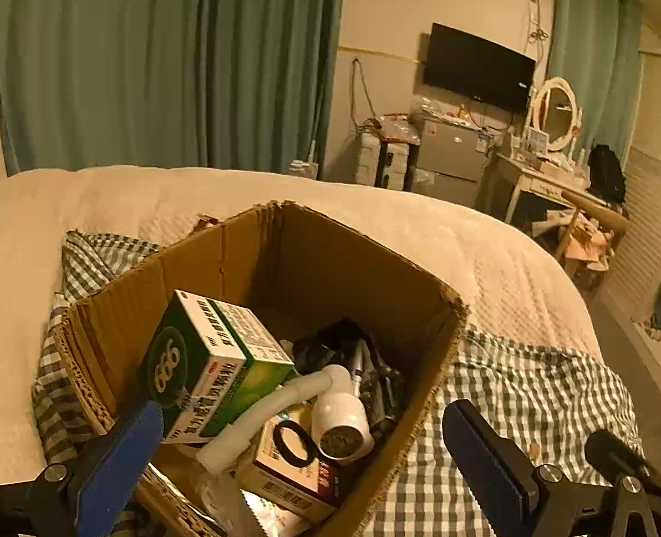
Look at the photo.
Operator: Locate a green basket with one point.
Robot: I can't tell, because I don't see any green basket.
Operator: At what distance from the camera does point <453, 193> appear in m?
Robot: 1.89 metres
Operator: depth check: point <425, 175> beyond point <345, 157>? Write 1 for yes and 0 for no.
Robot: 0
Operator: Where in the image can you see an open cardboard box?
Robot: <182, 279>
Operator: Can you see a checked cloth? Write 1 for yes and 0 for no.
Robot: 1
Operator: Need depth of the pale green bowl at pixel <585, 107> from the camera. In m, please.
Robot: I'd need a view that shows the pale green bowl, and this one doesn't.
